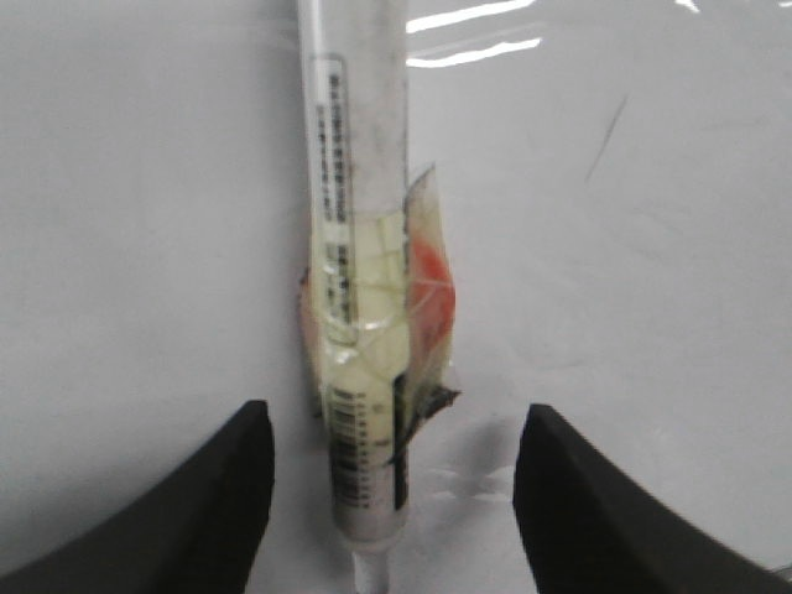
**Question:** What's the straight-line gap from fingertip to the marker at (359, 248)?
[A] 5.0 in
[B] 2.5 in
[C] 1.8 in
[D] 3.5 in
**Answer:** C

